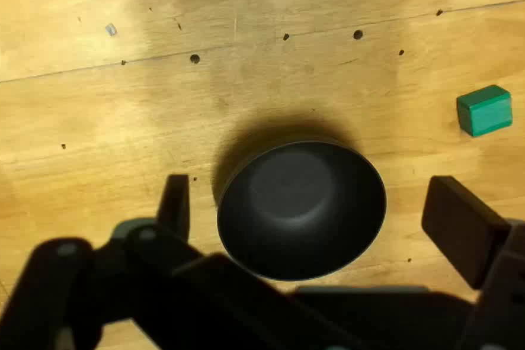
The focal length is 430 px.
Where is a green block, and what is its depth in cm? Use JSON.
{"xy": [484, 111], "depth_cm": 42.6}
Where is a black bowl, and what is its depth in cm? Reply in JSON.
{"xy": [300, 211], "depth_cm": 49.9}
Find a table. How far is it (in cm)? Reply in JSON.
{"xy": [45, 204], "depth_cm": 48.4}
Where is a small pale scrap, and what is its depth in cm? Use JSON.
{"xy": [111, 29], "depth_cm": 40.5}
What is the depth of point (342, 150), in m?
0.425
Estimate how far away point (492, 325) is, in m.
0.074
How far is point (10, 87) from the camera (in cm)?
42.5
